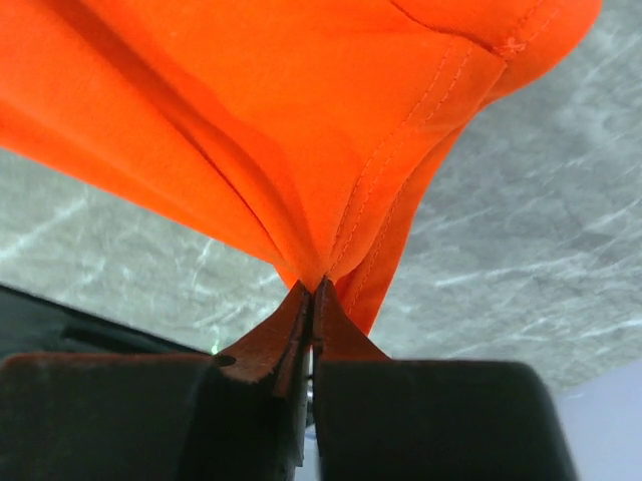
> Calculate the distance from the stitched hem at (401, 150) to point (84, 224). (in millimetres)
~154 mm
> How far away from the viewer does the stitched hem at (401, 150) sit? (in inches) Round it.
~6 in
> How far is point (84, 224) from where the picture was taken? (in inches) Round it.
~8 in
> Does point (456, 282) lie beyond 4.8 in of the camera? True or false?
true
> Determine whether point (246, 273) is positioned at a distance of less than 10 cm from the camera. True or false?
false
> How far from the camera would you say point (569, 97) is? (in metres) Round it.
~0.15 m
